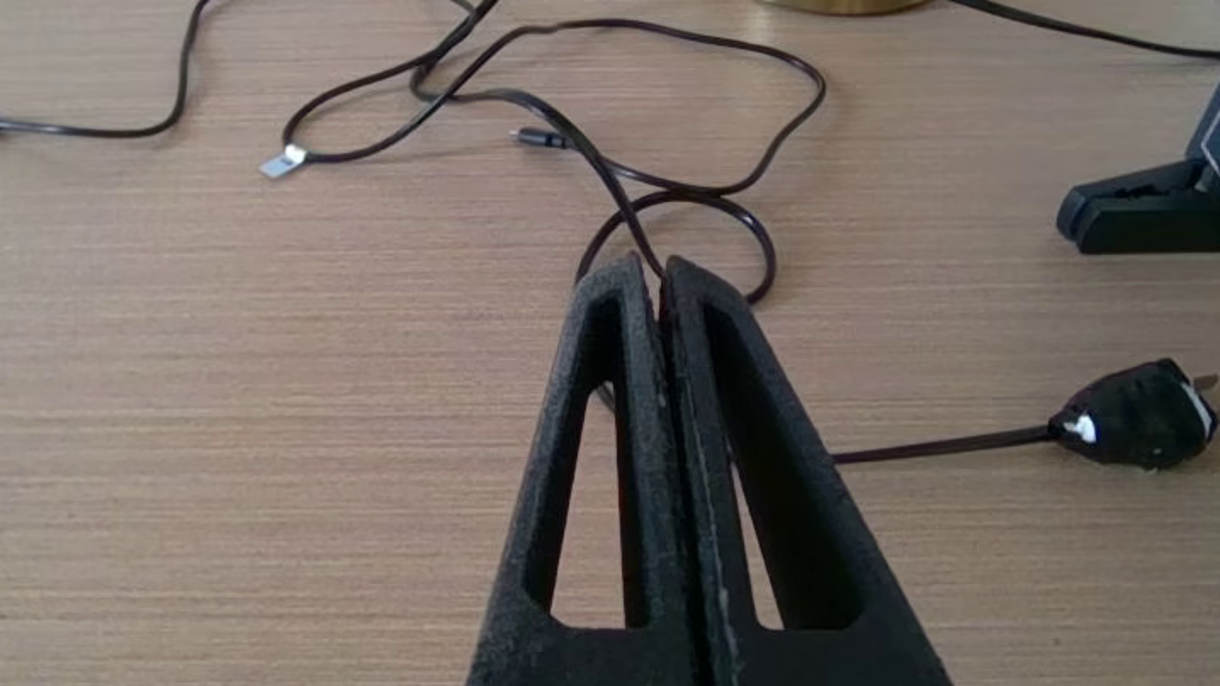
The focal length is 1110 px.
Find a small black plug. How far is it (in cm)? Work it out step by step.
Location: (1135, 421)
Edges: (1063, 446), (1205, 399)
Span in pixels = √((1205 - 1063)² + (446 - 399)²) = 150 px
Physical span ≈ 4.9 cm
Depth = focal length · physical span / span in pixels = 1110 · 4.9 / 150 = 36.3 cm
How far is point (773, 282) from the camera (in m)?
0.394
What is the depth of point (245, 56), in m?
0.499
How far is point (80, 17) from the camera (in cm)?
52.4
